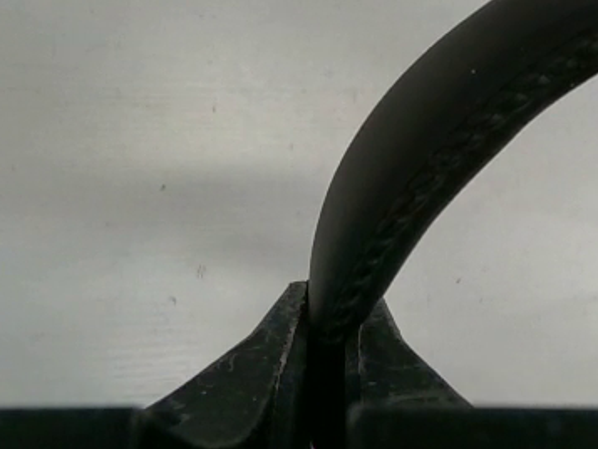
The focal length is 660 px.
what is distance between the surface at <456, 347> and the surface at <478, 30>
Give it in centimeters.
30.4
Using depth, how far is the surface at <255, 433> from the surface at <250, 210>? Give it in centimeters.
27.4
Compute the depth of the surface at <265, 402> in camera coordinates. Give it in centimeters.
8.2
